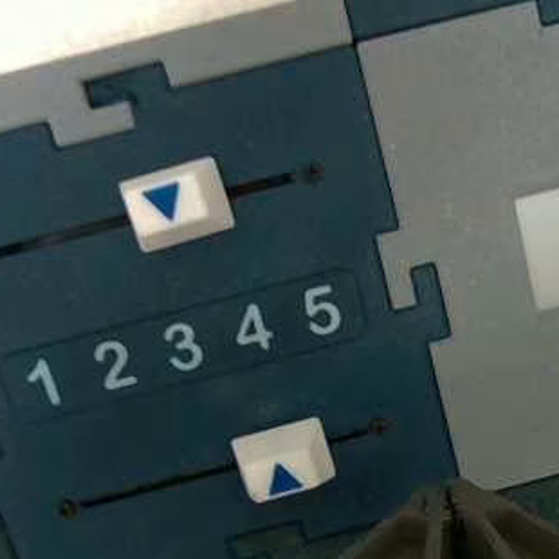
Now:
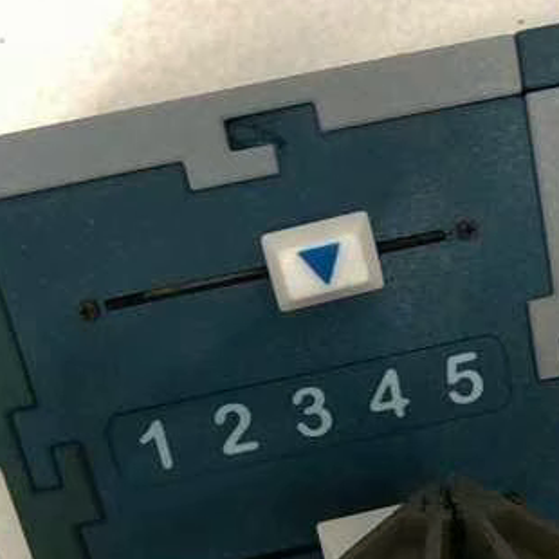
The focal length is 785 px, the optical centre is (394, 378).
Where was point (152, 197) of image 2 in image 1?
[22, 155]
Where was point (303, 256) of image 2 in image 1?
[148, 197]
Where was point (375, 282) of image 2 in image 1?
[222, 220]
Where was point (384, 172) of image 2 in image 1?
[231, 121]
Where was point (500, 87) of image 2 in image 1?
[332, 38]
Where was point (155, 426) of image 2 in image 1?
[41, 365]
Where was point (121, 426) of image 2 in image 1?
[10, 366]
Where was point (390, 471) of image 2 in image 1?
[261, 399]
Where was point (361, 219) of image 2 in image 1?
[209, 163]
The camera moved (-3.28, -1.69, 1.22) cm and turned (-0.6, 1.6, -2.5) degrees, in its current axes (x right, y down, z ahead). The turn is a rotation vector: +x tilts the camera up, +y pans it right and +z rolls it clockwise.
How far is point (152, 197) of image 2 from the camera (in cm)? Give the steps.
In image 1: (22, 155)
Lens distortion: small
Corrected for the turn = (22, 155) rotated by (0.6, -1.6, 2.5) degrees = (4, 126)
Parallax in x = 4 - 152 = -148 px
Pixels from centre = 4 - 394 = -390 px
Depth = (focal length · move right - pixels from centre · move ahead) / parallax = (785 · (-3.28) - (-390) · 1.22) / (-148) = (-2574.8 - (-475.8)) / (-148) = -2099 / (-148) = 14.2 cm
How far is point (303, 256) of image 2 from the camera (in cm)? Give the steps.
In image 1: (148, 197)
Lens distortion: small
Corrected for the turn = (148, 197) rotated by (0.6, -1.6, 2.5) degrees = (131, 175)
Parallax in x = 131 - 303 = -172 px
Pixels from centre = 131 - 394 = -263 px
Depth = (focal length · move right - pixels from centre · move ahead) / parallax = (785 · (-3.28) - (-263) · 1.22) / (-172) = (-2574.8 - (-320.86)) / (-172) = -2253.94 / (-172) = 13.1 cm
